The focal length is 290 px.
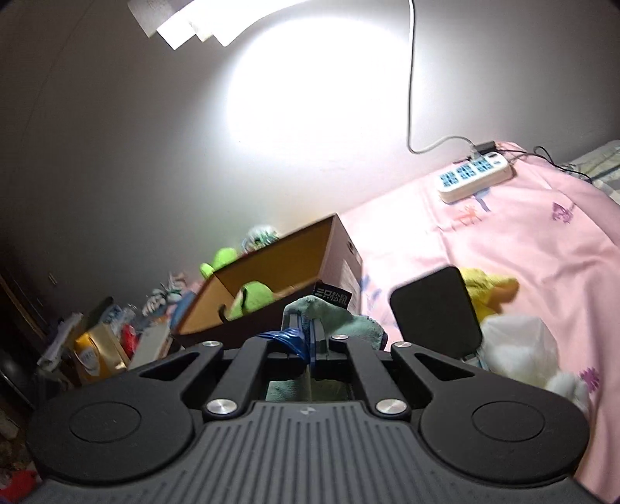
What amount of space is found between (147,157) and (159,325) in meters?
0.562

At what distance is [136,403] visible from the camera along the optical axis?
50 millimetres

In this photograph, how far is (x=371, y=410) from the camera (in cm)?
5.6

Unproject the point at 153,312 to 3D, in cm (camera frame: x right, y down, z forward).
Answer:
(-60.1, 23.5, 98.9)

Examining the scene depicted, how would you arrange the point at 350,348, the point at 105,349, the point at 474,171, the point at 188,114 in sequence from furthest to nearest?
the point at 105,349
the point at 188,114
the point at 474,171
the point at 350,348

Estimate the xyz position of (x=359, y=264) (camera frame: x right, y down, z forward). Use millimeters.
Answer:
(95, 23, 537)

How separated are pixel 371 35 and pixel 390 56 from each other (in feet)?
0.237

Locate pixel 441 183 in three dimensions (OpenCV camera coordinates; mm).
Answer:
(287, -149, 567)

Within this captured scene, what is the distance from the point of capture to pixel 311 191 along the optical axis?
2.606ft

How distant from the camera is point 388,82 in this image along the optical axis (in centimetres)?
60.8

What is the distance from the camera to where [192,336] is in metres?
0.453

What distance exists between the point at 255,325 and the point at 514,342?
33.3 cm

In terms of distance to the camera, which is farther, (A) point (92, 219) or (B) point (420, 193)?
(A) point (92, 219)

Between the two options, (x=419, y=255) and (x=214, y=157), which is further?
(x=214, y=157)

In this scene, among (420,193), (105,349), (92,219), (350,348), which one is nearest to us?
(350,348)

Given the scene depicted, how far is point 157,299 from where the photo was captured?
1.027 meters

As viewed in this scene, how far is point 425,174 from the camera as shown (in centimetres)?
71.1

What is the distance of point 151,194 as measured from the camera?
2.873ft

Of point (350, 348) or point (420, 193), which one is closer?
point (350, 348)

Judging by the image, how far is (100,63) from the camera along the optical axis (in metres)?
0.632

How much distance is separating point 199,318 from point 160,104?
25.14 inches

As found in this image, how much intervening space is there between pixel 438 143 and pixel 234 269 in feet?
1.965

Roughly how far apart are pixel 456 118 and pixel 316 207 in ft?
1.524
